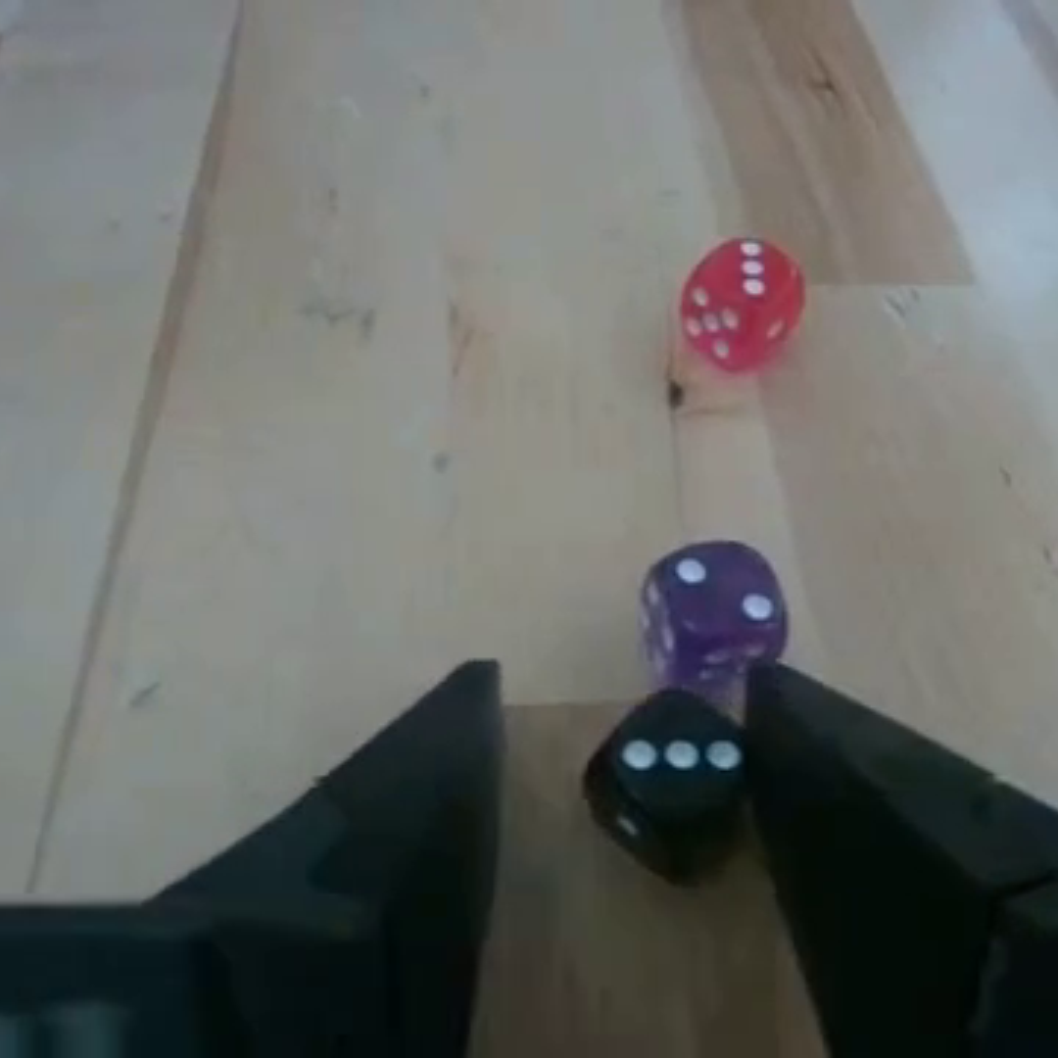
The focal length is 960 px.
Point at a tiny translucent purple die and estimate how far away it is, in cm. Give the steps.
Position in the image: (715, 615)
Endpoints: (642, 628), (789, 628)
Apparent size = 789 - 642 = 147 px
True size: about 1.7 cm
Distance from the camera = focal length * true size / apparent size = 960 * 1.7 / 147 = 11.1 cm
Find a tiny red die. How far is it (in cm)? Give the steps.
Position in the image: (745, 304)
Endpoints: (703, 360), (778, 247)
Apparent size = sqrt((778 - 703)^2 + (360 - 247)^2) = 136 px
True size: about 1.9 cm
Distance from the camera = focal length * true size / apparent size = 960 * 1.9 / 136 = 13.4 cm
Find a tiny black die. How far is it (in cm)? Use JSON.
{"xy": [665, 786], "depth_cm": 9.7}
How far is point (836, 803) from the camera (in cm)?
8.1
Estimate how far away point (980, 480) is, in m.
0.137
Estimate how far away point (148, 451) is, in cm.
13.0
